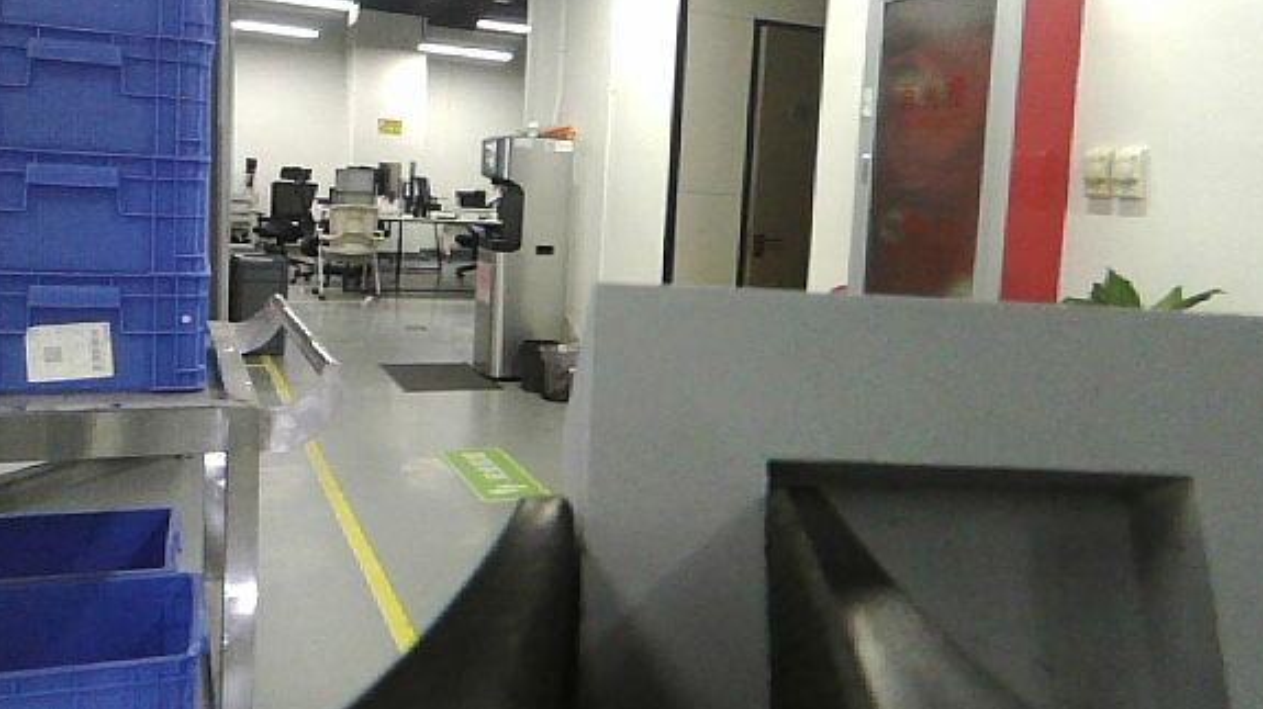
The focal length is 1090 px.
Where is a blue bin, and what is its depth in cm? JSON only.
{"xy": [71, 211], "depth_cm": 133.8}
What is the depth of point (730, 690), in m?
0.113
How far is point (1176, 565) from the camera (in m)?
0.137
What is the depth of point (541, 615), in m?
0.092
